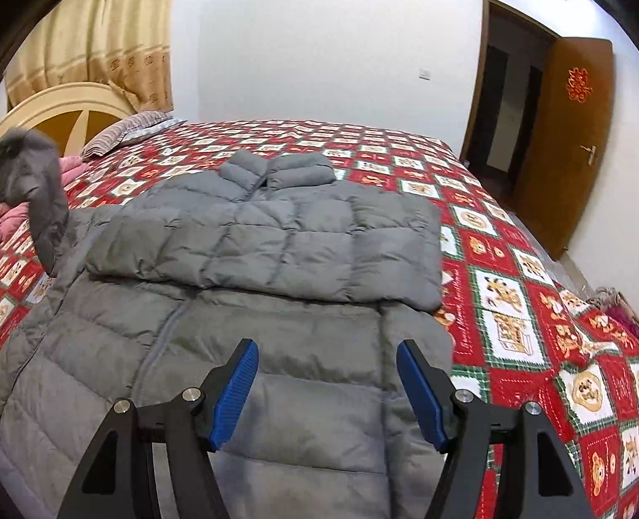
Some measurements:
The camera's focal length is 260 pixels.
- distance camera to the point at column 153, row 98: 51.9 in
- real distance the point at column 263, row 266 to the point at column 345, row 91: 82.3 in
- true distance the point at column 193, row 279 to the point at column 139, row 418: 6.5 in
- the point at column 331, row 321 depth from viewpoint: 6.8 in
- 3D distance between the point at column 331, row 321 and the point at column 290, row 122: 47.8 in
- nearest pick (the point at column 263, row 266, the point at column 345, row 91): The point at column 263, row 266
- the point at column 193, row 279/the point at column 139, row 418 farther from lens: The point at column 193, row 279
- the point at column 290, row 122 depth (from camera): 44.8 in
